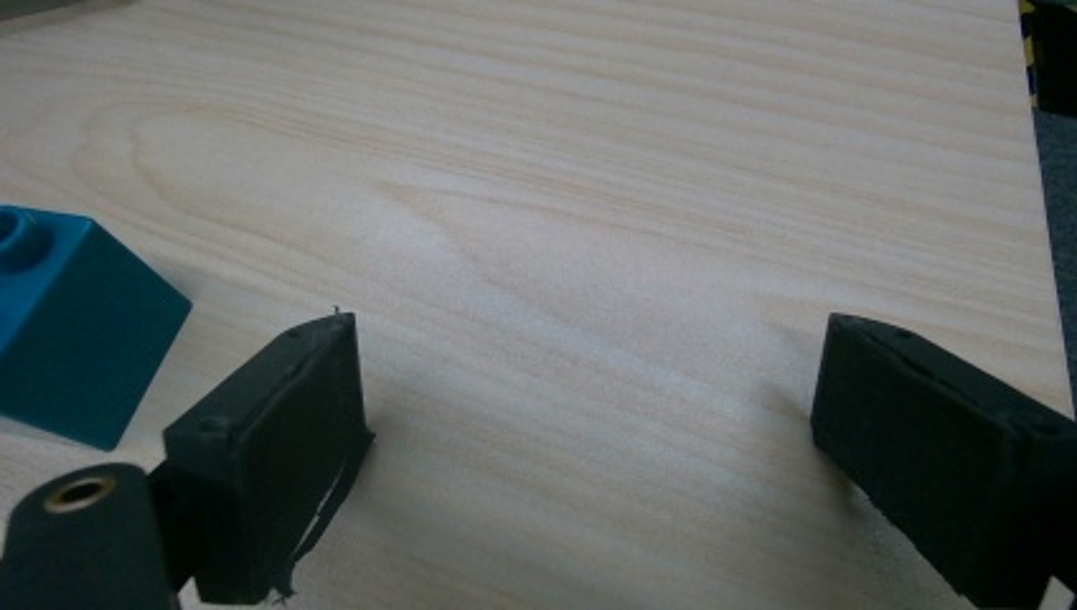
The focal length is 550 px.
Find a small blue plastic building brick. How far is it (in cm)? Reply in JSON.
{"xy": [92, 311], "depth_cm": 9.1}
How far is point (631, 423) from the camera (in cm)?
10.1
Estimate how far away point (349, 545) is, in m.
0.09
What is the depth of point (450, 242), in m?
0.12
